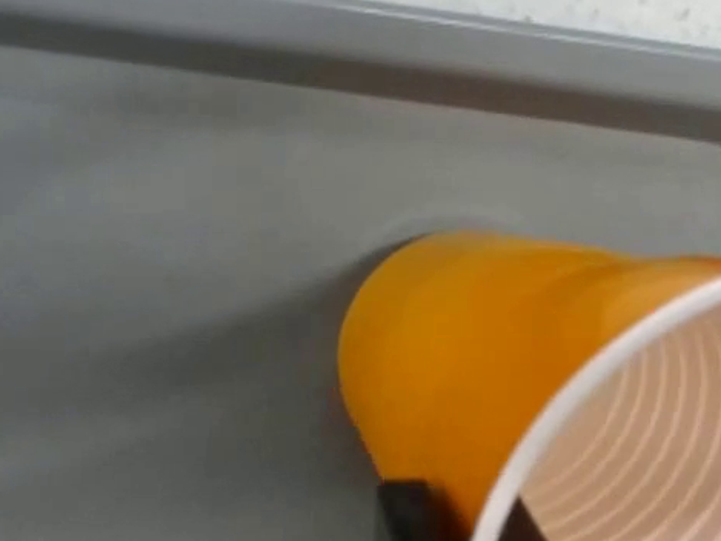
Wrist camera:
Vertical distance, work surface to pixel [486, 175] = 0.00 m.
